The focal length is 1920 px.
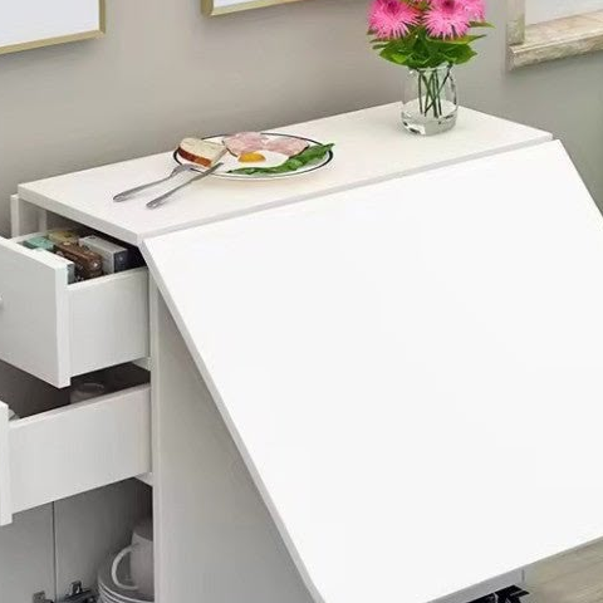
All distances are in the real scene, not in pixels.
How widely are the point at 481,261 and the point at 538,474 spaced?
0.34 m

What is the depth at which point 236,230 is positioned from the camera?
2.70 m

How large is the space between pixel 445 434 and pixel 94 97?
0.78 metres

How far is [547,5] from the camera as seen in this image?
373 centimetres

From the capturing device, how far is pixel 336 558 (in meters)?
2.51

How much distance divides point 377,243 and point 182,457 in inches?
16.7

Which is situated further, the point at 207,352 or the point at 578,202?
the point at 578,202

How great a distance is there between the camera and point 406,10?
119 inches

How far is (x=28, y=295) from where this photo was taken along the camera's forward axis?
2.66 m

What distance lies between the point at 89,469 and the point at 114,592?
348mm

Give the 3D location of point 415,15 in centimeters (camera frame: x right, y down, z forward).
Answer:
(18, -45, 303)

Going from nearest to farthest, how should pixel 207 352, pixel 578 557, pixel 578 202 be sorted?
pixel 207 352 < pixel 578 202 < pixel 578 557

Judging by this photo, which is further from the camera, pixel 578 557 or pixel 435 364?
pixel 578 557

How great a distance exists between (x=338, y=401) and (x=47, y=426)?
0.41 m

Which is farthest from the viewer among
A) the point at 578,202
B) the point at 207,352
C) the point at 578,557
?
the point at 578,557

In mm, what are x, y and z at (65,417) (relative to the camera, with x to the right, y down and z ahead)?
(-331, 163, 2691)

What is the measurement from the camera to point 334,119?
321cm

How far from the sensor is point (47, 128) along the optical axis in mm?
2945

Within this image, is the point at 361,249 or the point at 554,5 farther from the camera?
the point at 554,5

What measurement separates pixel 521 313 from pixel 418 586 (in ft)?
1.68

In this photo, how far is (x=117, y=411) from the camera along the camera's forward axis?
8.98 ft

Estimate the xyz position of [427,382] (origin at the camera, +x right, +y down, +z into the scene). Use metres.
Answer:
(0.18, 0.12, 2.72)

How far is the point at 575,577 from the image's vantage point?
3.50 meters
